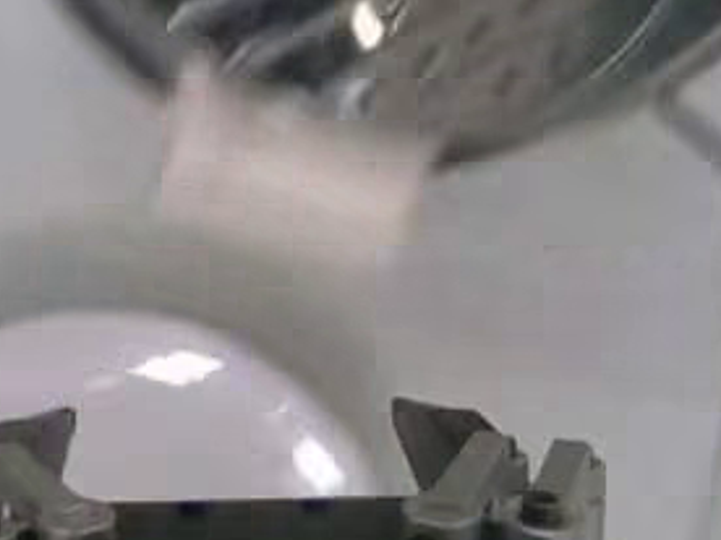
> So how far away from us is the surface at x=513, y=400 in this picture?
19.7 inches.
> The surface at x=202, y=100 further away than the surface at x=126, y=76? Reply YES or NO.
NO.
> Between the plate at pixel x=118, y=397 and the surface at x=126, y=22, what's closest to the camera?
The surface at x=126, y=22.
> How far are the plate at pixel x=118, y=397 and the surface at x=22, y=178 from each other?
5.0 inches.
> If I'm looking through this camera, how far away is the surface at x=424, y=450?
8.4 inches.
> How much is the distance from the surface at x=636, y=181 to the surface at x=424, y=450?
13.7 inches.
> Which is at less depth: the surface at x=636, y=181 or the surface at x=22, y=178?
The surface at x=22, y=178.
